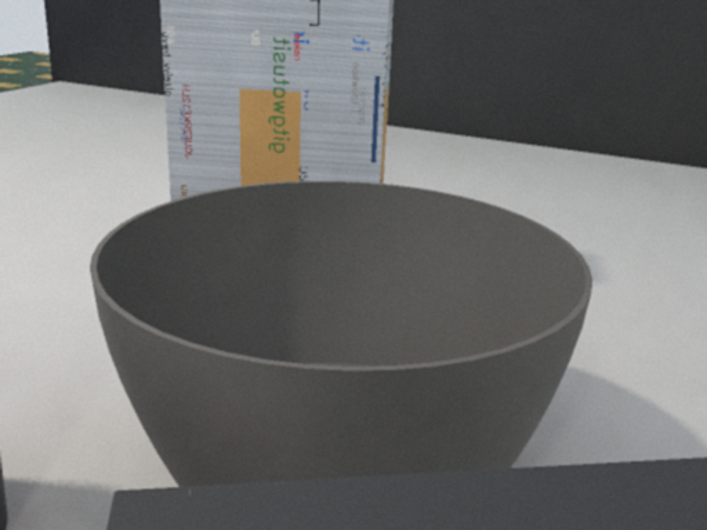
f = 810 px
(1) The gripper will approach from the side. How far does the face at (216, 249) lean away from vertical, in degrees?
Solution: 12
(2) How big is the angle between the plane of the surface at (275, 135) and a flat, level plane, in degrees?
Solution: 90
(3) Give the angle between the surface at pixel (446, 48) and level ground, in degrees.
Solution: 90
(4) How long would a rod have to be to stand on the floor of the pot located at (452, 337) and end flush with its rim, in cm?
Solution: 7.3
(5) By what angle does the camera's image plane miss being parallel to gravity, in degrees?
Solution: 22
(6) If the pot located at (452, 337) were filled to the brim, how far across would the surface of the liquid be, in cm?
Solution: 15.4
